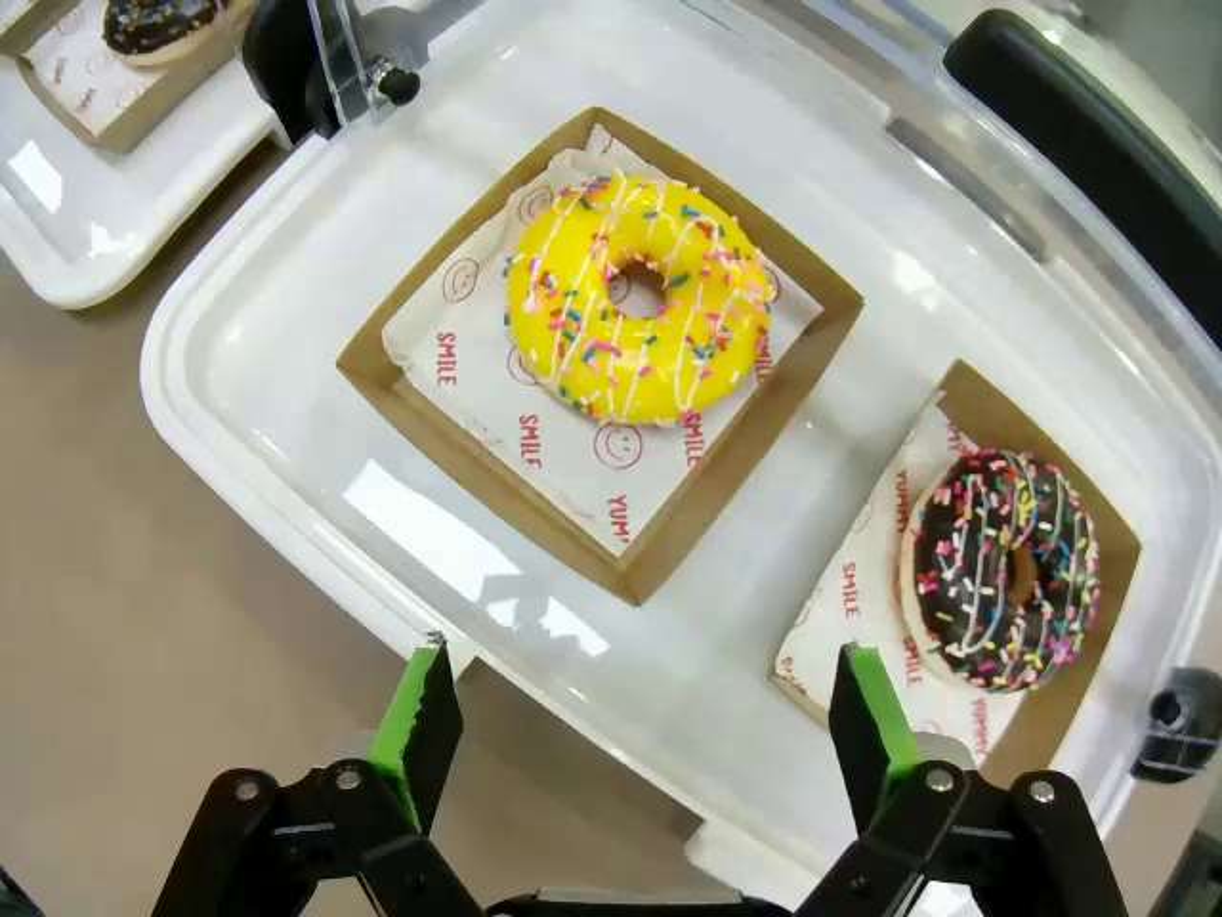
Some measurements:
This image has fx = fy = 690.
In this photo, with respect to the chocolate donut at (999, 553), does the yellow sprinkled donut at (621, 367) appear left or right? Left
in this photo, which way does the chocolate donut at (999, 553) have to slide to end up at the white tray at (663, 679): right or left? Left
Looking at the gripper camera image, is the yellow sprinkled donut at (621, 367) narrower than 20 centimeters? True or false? True
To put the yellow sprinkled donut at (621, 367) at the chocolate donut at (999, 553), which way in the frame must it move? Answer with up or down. Down
